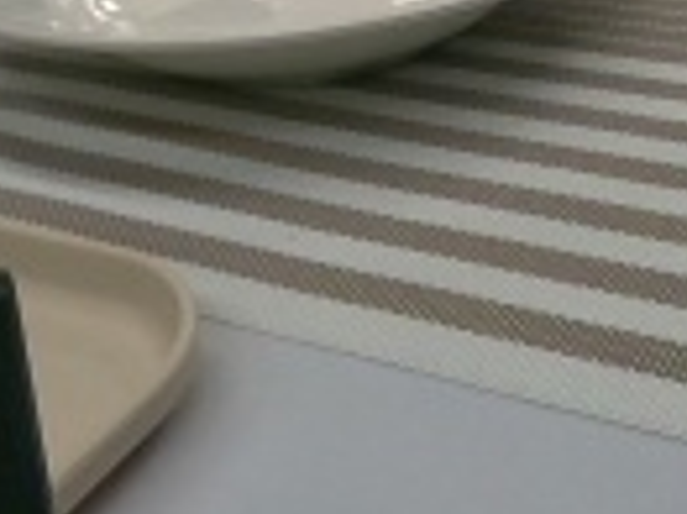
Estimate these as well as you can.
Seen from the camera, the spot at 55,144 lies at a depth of 32cm.
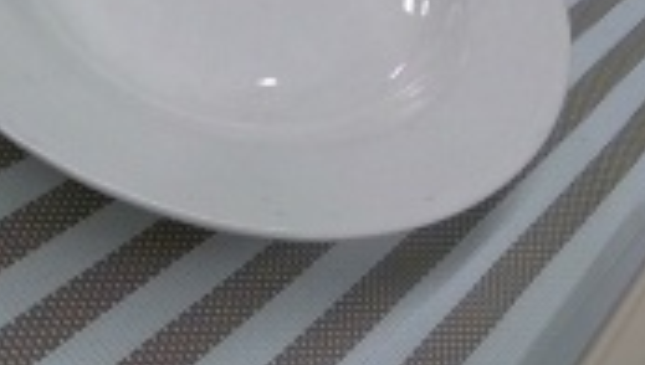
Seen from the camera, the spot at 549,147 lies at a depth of 28cm.
